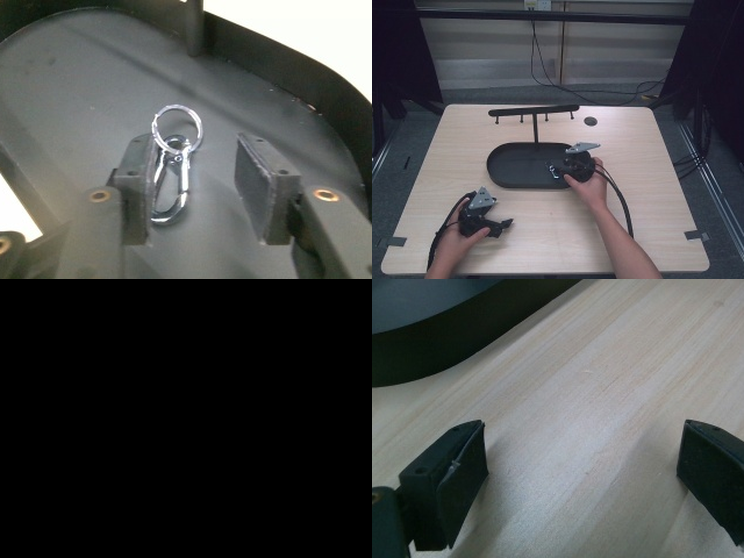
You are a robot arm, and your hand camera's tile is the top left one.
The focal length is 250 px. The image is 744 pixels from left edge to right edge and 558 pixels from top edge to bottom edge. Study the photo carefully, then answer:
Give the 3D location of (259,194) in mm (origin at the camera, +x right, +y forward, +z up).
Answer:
(23, 81, -17)

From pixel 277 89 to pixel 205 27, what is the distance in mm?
66

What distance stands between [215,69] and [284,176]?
0.13 metres

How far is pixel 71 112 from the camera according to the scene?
0.543 ft

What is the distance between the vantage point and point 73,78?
0.18m

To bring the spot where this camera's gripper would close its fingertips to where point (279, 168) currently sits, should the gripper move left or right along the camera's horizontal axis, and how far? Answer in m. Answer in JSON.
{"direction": "right", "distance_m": 0.024}

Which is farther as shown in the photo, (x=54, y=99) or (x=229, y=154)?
(x=54, y=99)

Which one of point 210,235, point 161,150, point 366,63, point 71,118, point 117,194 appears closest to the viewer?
point 117,194

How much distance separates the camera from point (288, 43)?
0.666 feet

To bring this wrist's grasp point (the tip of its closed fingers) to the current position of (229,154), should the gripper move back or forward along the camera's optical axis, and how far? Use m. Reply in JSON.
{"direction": "forward", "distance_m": 0.031}

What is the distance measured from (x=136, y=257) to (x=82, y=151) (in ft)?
0.23

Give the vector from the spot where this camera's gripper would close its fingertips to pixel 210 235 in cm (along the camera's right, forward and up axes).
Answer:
(0.8, 0.8, -3.9)

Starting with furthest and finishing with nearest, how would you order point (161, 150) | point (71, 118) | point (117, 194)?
point (71, 118), point (161, 150), point (117, 194)

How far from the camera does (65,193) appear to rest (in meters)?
0.13

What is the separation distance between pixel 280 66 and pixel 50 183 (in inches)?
6.03

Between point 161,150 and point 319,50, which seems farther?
point 319,50

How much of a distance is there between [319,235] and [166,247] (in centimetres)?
7.8

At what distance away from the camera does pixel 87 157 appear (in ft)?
0.48

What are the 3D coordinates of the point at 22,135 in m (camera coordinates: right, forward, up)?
(-0.105, 0.157, 0.003)

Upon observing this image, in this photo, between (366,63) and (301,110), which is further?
(366,63)

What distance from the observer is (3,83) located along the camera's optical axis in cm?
18.4

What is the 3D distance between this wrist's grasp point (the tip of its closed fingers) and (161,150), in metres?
0.03

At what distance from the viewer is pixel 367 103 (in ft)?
0.41

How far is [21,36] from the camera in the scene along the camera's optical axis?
8.46 inches

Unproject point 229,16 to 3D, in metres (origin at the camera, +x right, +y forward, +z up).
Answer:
(0.039, 0.226, 0.109)

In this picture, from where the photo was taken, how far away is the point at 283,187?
0.239ft

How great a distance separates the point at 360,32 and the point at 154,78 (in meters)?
0.17
